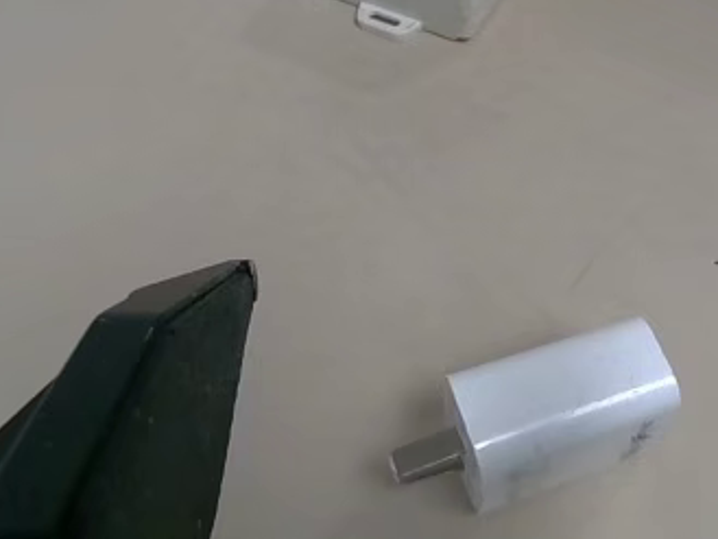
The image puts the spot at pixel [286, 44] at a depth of 11 inches.
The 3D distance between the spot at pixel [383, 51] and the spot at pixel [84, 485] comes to 9 inches.
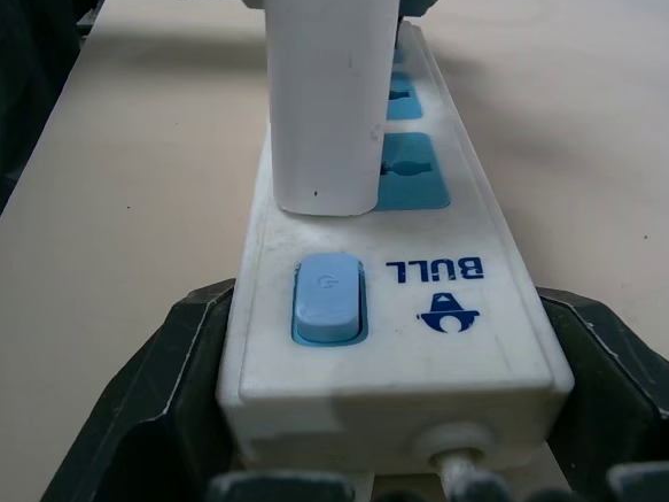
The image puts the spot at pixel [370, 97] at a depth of 3 inches.
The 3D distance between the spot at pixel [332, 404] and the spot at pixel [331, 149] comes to 2 inches.
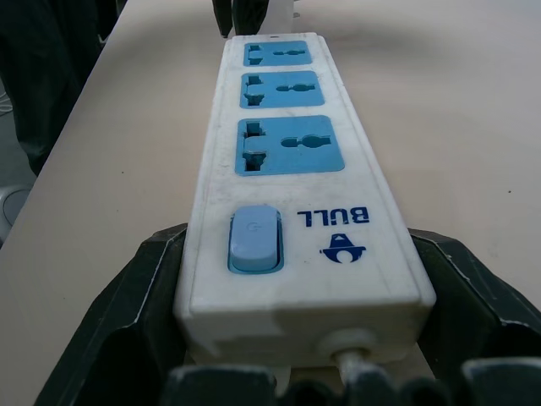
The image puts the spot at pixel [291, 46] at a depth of 6 inches.
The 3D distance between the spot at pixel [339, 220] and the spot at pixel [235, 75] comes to 4 inches.
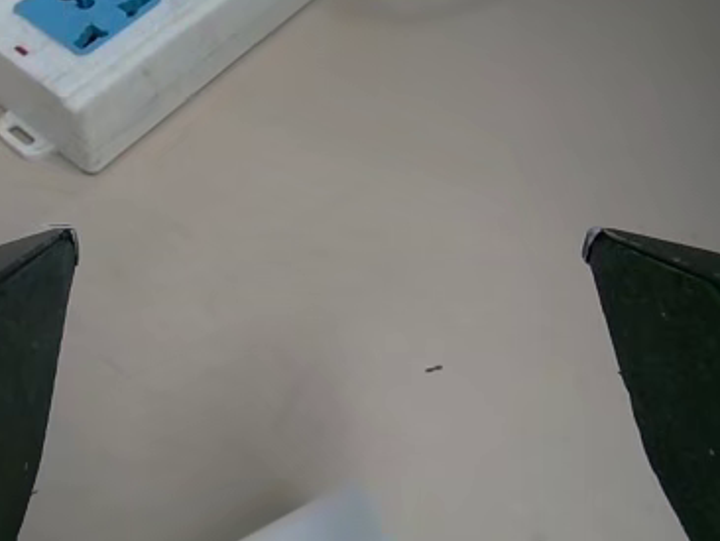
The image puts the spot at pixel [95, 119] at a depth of 8 inches.
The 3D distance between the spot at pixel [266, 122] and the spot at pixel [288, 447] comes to 4 inches.
